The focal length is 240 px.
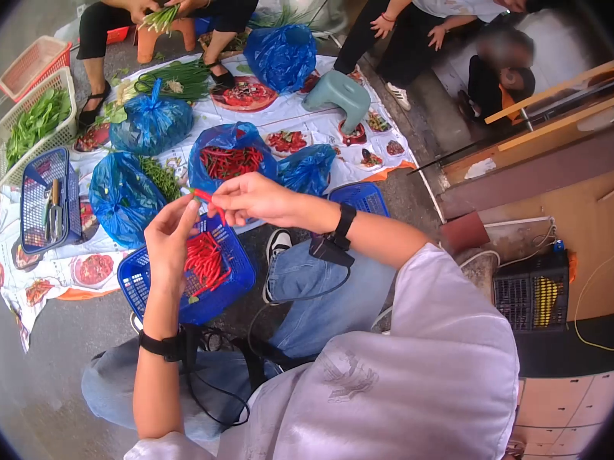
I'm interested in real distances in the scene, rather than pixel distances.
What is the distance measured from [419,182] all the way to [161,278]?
60.42 inches

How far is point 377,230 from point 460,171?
135.3 centimetres

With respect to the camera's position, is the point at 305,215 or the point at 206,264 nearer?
the point at 305,215

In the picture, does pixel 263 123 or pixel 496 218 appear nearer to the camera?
pixel 263 123

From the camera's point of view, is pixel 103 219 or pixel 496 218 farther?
pixel 496 218

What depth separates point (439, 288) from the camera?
0.850ft

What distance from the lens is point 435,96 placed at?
131.7 cm

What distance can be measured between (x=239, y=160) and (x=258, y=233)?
0.908ft

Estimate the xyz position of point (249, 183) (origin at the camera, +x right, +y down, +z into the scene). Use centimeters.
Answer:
(-9.1, -7.5, 36.2)

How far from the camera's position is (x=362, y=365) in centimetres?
25.3

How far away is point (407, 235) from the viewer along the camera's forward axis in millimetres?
376

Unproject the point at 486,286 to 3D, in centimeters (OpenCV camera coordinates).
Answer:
(103.5, 32.2, 103.5)

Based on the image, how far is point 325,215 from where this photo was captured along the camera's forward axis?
35.5cm

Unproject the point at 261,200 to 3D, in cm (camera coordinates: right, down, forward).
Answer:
(-6.7, -4.4, 34.2)

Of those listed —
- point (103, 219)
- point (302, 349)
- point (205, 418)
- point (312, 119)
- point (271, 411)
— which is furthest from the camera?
point (312, 119)

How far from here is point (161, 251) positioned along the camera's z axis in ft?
0.932

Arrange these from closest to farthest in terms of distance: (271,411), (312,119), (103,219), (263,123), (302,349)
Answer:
(271,411) → (302,349) → (103,219) → (263,123) → (312,119)

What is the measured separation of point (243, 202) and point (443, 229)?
150.1 cm

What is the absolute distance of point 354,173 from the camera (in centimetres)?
112.4

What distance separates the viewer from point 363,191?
872 mm

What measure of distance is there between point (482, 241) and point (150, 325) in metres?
1.803

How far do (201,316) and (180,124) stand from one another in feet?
2.116

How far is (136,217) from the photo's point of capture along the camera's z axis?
551mm
